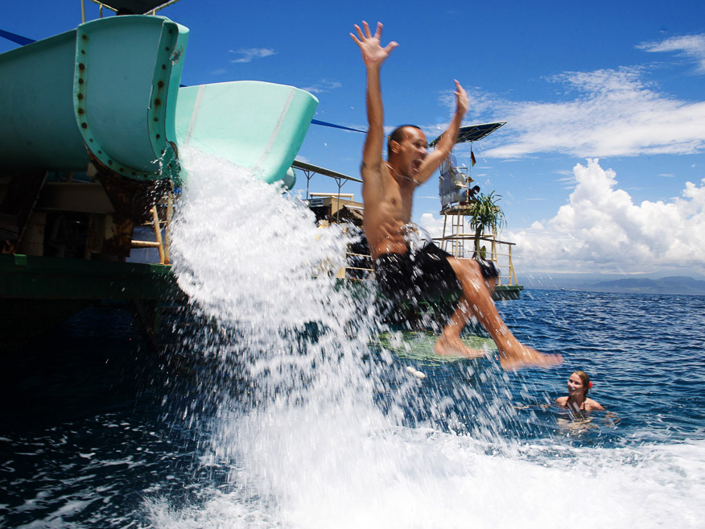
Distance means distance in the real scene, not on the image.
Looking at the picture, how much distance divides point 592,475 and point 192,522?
12.3 ft

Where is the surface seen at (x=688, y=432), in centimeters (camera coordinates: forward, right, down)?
(706, 481, 240)

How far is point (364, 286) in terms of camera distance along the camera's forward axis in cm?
1097

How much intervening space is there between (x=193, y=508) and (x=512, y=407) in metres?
5.87

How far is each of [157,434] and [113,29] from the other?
4.14 meters

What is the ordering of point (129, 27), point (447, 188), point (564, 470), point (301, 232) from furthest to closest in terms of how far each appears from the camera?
1. point (447, 188)
2. point (301, 232)
3. point (564, 470)
4. point (129, 27)

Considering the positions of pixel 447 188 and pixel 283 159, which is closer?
pixel 283 159

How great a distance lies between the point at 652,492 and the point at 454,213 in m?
14.8

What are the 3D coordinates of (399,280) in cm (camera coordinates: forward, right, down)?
(381, 36, 12)

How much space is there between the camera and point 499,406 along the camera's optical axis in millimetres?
8223

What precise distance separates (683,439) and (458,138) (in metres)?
5.44

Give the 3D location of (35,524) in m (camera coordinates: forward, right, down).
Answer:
(3.59, -2.24, 1.84)

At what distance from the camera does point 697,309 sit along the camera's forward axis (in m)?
53.4

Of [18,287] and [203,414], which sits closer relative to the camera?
[18,287]

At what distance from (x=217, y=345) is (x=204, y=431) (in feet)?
20.2

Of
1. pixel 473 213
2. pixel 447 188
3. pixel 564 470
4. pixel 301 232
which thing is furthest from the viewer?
pixel 473 213

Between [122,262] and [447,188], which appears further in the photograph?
[447,188]

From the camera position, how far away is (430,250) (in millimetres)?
3870

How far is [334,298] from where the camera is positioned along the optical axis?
9009mm

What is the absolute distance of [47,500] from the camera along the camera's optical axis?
3943mm

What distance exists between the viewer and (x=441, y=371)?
10.8 metres

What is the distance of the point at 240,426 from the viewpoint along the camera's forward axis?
6153 mm

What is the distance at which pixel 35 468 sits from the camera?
4531mm
